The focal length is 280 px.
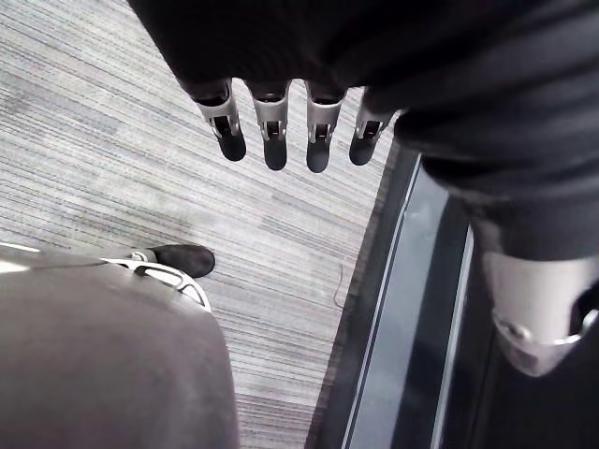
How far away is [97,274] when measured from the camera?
0.189 meters

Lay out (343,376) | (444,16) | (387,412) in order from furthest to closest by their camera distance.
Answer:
1. (343,376)
2. (387,412)
3. (444,16)

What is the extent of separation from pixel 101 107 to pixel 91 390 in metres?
0.566

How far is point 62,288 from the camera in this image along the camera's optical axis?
14.4 cm

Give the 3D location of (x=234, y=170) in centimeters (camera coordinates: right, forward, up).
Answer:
(-14.9, 58.0, 12.5)

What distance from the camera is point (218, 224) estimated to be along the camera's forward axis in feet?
1.855

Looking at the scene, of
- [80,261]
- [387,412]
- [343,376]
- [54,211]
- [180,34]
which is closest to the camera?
[180,34]

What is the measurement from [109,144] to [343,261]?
508mm

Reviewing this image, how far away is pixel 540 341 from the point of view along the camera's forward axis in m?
0.090

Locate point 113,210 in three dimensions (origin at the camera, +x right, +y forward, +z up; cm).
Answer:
(-34.2, 50.4, 3.7)

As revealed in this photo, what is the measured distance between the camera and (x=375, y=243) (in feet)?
2.152

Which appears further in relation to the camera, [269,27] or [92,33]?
[92,33]

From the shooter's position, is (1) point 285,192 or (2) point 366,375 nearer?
(2) point 366,375

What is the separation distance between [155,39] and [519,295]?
4.76 inches

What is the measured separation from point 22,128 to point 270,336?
563 mm

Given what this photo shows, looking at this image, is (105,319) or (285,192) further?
(285,192)

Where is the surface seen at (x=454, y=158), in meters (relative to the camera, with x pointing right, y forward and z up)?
(0.034, 0.067, 0.017)

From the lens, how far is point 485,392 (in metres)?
0.620

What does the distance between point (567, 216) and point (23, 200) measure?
65.3cm

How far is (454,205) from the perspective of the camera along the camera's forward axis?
0.625 m

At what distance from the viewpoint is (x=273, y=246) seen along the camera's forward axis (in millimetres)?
602

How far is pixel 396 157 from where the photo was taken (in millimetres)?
721

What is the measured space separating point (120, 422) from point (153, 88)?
1.939 feet
